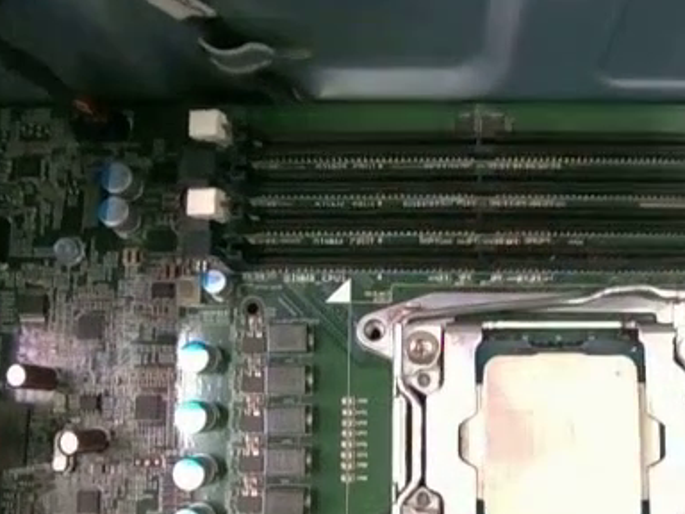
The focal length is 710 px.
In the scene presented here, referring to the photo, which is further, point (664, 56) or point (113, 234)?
point (113, 234)

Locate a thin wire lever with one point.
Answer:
(578, 298)

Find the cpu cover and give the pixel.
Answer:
(437, 432)

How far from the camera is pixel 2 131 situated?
0.209m

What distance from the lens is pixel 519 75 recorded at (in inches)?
7.26

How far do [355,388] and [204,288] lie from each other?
0.046 meters

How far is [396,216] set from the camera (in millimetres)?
187

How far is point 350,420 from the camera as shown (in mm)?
179

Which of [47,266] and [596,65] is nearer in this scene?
[596,65]

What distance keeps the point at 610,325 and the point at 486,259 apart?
0.036m

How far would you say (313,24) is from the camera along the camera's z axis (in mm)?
172

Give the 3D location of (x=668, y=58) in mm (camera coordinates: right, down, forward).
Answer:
(80, -49, 171)

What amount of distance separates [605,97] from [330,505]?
0.130 m

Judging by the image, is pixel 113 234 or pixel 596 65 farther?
pixel 113 234

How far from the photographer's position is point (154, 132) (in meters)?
0.204

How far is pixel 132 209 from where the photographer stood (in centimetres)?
19.4

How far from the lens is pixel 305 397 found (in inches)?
7.16

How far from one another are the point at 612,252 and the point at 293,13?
0.317ft

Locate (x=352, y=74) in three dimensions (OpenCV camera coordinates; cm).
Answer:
(0.3, -4.8, 19.4)
